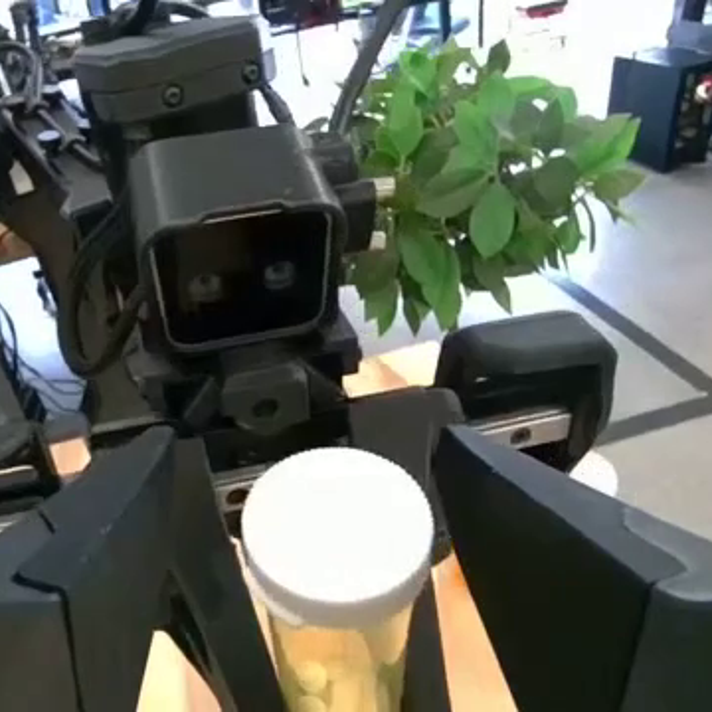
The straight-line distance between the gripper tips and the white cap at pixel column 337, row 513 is 0.8 inches.
